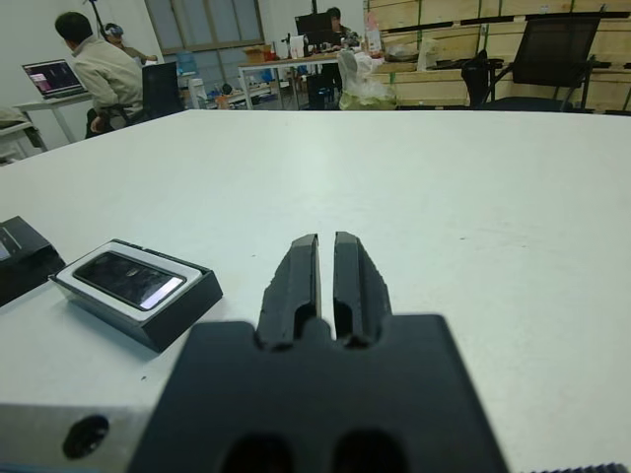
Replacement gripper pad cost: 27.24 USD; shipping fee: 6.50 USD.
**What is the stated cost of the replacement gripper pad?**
27.24 USD

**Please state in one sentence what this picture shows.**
The picture shows a dark two-fingered gripper over a white table, with a phone-like device in an open box to the left and people working at desks in the background.

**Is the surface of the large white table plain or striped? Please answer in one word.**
Plain

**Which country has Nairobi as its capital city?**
Nairobi is the capital city of Kenya.

**How far does the camera sit from the person located at (100, 69)? Give it in cm. Reply in plain English.**
Roughly 179.3 cm.

**From the camera's point of view, which is nearer: the box located at (139, 286) or the point at (584, 32)? Reply in plain English.**
Closer: the box located at (139, 286)

**How far into the scene is the point at (230, 56), counting from the camera? Give it in cm. Reply in plain English.**
Its depth is about 440.6 cm.

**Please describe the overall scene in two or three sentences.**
A black gripper extends over a broad white tabletop, on which a dark phone-like device rests in a small box at the left. Behind the table, several people are in a workspace furnished with desks, computer screens and office chairs. Stacked pale wooden crates or boards stand along the back at the right.

